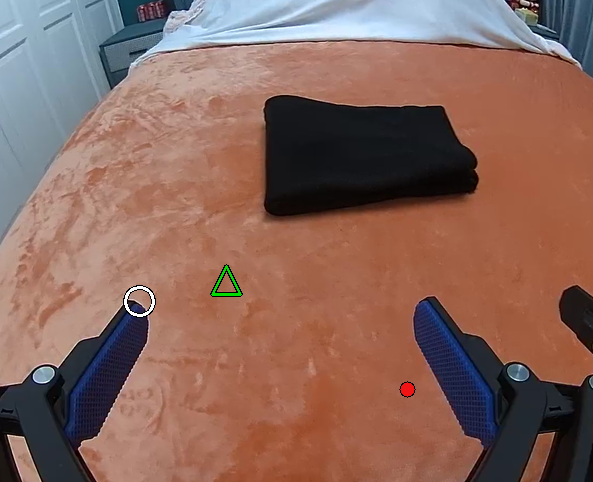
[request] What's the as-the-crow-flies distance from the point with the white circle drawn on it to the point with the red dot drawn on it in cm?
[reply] 28.6 centimeters
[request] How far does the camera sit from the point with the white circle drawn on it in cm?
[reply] 33.4 centimeters
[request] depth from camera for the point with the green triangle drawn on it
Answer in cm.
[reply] 35.2 centimeters
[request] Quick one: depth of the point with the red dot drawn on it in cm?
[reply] 26.2 centimeters
